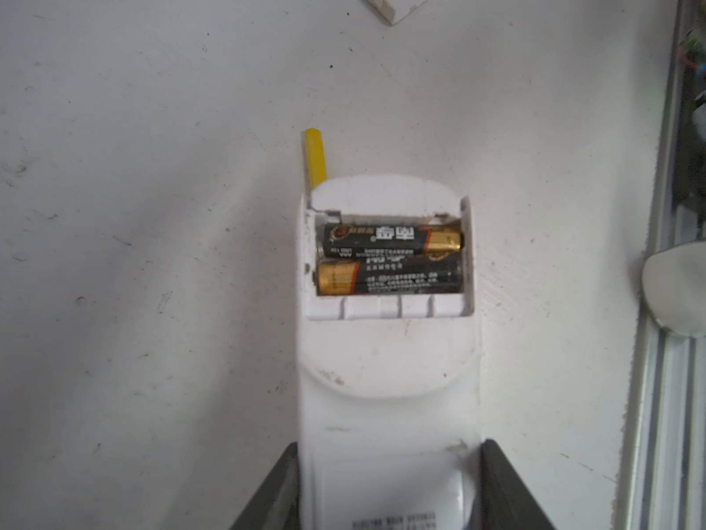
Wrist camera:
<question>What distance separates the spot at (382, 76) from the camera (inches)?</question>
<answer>Around 8.4 in.</answer>
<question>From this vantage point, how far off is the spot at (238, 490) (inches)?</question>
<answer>Depth: 5.1 in.</answer>
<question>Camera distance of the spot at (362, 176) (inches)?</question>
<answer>I'd say 3.8 in.</answer>
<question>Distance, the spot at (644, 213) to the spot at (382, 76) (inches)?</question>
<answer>It's about 9.1 in.</answer>
